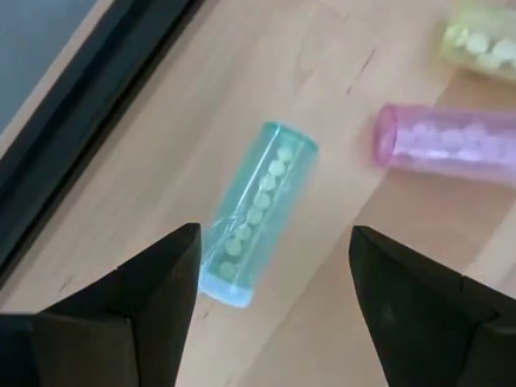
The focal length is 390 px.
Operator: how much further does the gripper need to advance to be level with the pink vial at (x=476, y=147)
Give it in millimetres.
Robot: About 32 millimetres
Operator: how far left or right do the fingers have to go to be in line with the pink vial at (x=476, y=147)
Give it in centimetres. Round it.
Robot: Right by 7 centimetres
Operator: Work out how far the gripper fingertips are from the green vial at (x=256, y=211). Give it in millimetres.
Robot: About 35 millimetres
